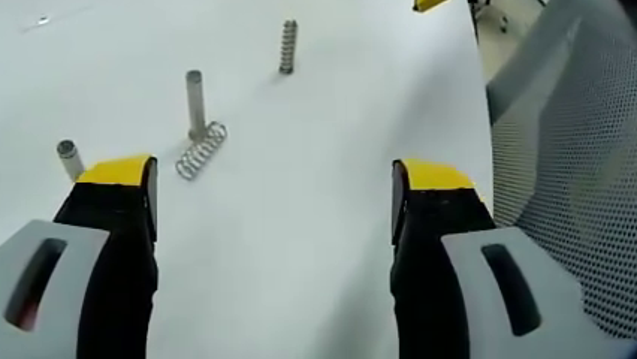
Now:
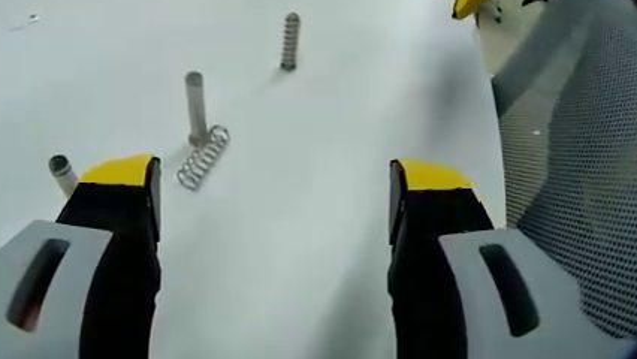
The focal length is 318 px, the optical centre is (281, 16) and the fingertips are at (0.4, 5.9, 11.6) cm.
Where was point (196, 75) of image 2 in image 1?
[196, 73]
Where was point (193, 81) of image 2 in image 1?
[193, 79]
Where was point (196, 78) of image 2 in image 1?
[196, 76]
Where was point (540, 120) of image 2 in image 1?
[532, 124]
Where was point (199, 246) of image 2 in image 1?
[197, 240]
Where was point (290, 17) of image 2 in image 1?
[289, 23]
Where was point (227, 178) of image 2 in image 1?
[225, 172]
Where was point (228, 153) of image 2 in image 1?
[225, 147]
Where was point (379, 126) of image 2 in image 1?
[373, 128]
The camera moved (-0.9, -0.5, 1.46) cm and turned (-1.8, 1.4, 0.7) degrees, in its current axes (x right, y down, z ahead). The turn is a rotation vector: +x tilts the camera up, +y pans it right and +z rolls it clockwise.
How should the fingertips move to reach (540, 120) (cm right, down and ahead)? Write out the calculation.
Match in image 1: (532, 124)
Lens distortion: too large to triangulate
Estimated depth ≈ 21.5 cm
Right of the camera ≈ 24.7 cm
Down from the camera ≈ 9.9 cm
From the fingertips = (right, down, depth) - fingertips = (24.7, 9.9, 21.5) - (0.4, 5.9, 11.6) = (24.3, 4.0, 9.9) cm
Would the fingertips close on that exact spot? no
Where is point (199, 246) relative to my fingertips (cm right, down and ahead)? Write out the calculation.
Match in image 1: (197, 240)
Lens distortion: too large to triangulate
Estimated depth ≈ 13.6 cm
Right of the camera ≈ -4.5 cm
Down from the camera ≈ 12.5 cm
From the fingertips = (right, down, depth) - fingertips = (-4.5, 12.5, 13.6) - (0.4, 5.9, 11.6) = (-4.9, 6.6, 2.0) cm
Would the fingertips close on that exact spot? no
